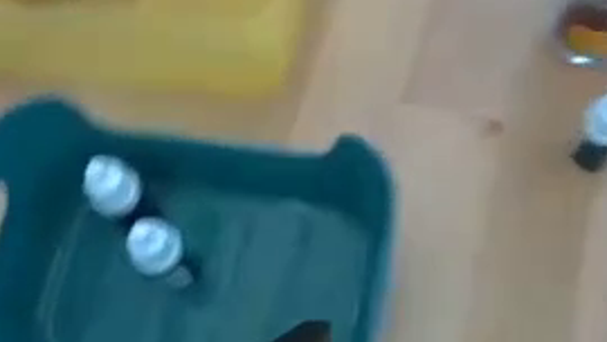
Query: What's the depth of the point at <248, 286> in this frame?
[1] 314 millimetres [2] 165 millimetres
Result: [1] 314 millimetres
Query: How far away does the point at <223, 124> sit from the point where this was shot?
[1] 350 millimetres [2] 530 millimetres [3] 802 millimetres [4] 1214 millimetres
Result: [1] 350 millimetres
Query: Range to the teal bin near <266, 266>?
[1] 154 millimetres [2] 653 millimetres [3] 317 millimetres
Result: [3] 317 millimetres
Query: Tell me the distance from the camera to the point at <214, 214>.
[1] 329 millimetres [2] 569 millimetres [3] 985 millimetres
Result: [1] 329 millimetres
